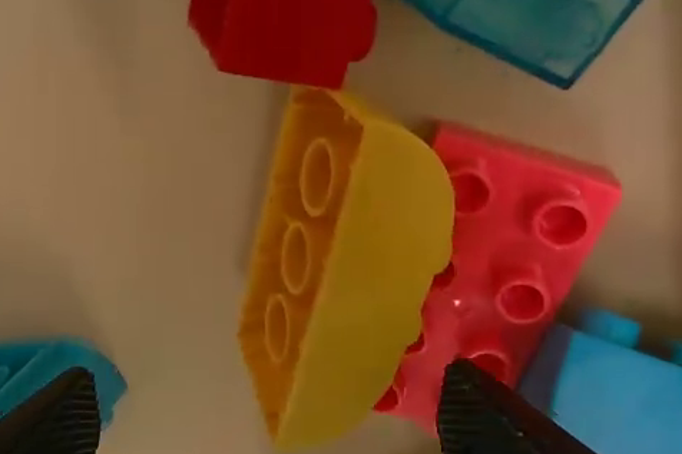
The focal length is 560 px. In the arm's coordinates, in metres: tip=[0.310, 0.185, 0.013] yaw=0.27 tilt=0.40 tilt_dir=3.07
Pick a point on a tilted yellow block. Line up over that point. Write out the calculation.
Tilted yellow block: at (357, 279)
Where the gripper would land: (272, 391)
Offset right in the image ≈ 0.014 m
Offset up in the image ≈ 0.023 m
Image right, in the arm's axes = (cos(yaw), sin(yaw)) = (cos(0.27), sin(0.27)) = (0.964, 0.267)
Image up, in the arm's axes = (-sin(yaw), cos(yaw)) = (-0.267, 0.964)
Move = offset right × image right + offset up × image up = 0.014 × (0.964, 0.267) + 0.023 × (-0.267, 0.964) = (0.007, 0.026) m
New position = tip + move = (0.310, 0.185) + (0.007, 0.026) = (0.317, 0.211) m
Distance to move = √(0.007² + 0.026²) = 0.027 m
Lined up before the move (within 0.02 m)? 0.027 ≥ 0.02, so no
